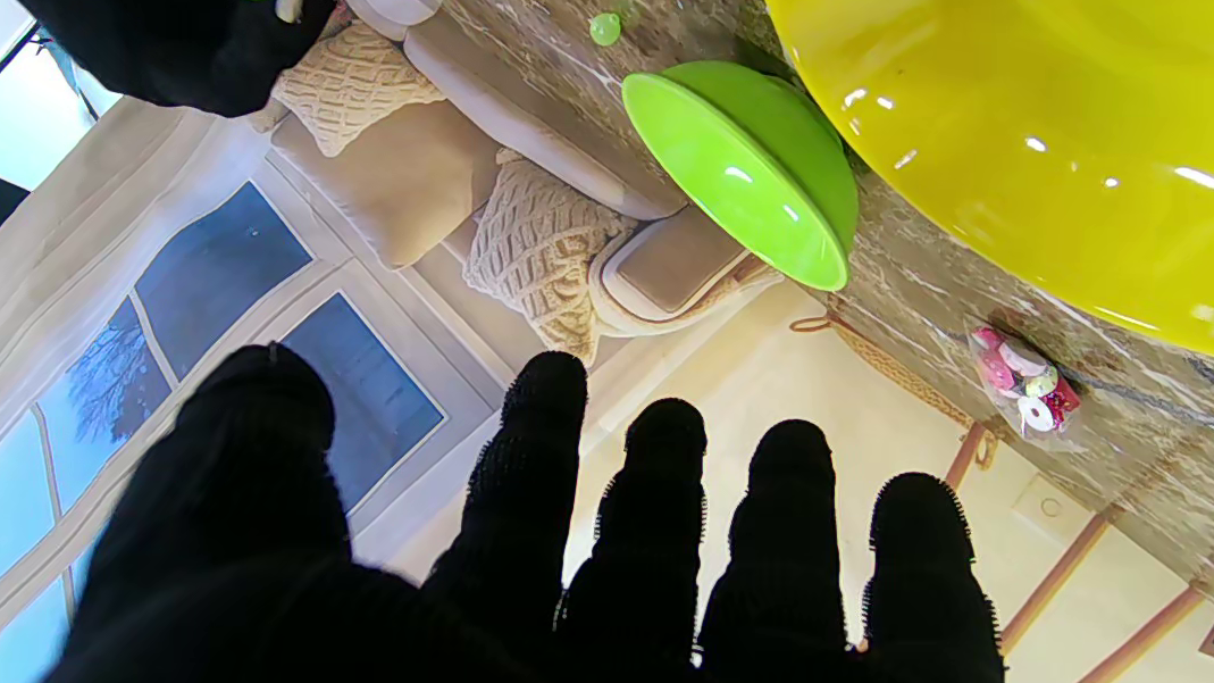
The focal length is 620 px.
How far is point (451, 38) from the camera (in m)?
0.76
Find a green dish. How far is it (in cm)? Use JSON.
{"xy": [768, 169], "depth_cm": 24.4}
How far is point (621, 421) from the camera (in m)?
0.61
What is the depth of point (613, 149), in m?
0.63
